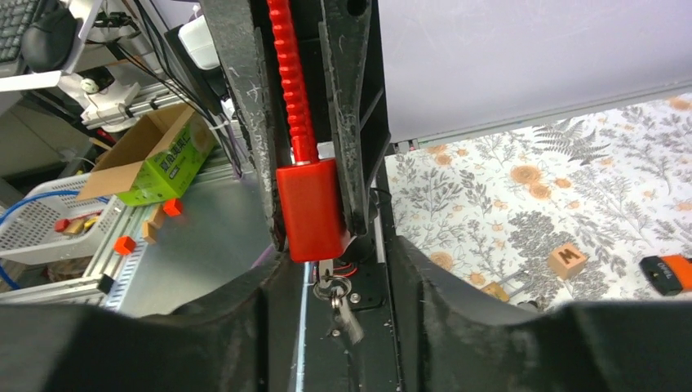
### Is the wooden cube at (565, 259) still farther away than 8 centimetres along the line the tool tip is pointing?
yep

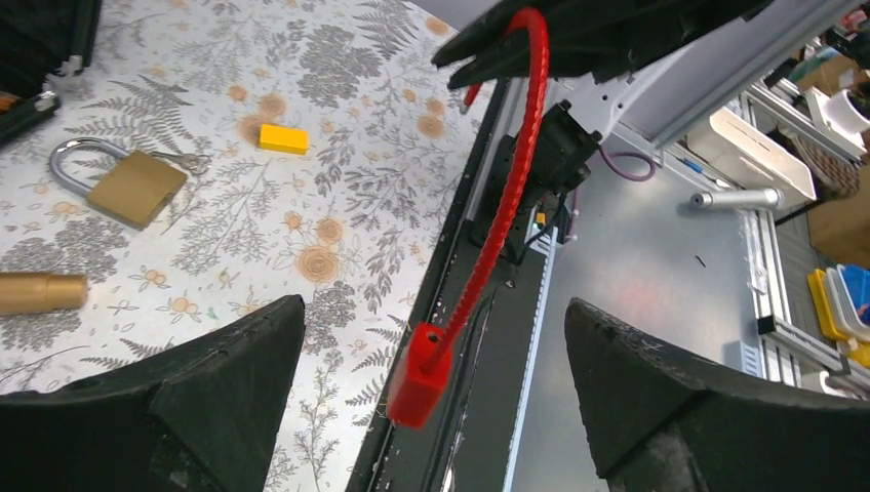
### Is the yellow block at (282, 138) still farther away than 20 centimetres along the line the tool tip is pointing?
yep

